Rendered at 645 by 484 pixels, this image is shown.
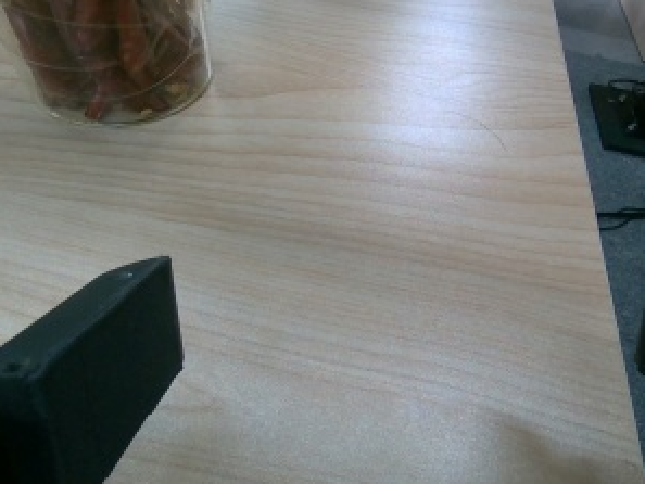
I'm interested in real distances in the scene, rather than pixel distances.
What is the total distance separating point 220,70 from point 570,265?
0.148 metres

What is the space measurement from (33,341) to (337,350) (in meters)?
0.071

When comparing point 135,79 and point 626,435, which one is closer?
point 626,435

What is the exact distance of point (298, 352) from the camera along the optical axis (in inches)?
4.68

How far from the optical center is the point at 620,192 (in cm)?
109.8

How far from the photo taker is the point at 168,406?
11.0 centimetres

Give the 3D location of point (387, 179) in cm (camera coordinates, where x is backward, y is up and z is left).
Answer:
(-15.7, 2.1, -2.2)

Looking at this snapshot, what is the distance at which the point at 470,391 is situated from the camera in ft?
0.372

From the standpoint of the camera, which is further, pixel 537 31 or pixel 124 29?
pixel 537 31

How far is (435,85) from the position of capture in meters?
0.192

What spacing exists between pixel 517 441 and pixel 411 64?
0.157m

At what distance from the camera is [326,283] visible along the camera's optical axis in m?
0.132

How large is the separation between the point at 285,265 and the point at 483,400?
63 mm

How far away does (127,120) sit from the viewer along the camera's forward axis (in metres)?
0.167

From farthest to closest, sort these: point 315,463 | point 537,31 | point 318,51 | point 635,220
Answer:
point 635,220 > point 537,31 > point 318,51 > point 315,463

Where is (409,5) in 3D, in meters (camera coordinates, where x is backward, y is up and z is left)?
(-0.235, 0.120, -0.044)

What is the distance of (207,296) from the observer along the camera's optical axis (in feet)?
0.420

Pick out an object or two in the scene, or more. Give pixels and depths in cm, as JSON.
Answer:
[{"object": "chilli-filled jar", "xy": [105, 46], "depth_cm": 14.8}]
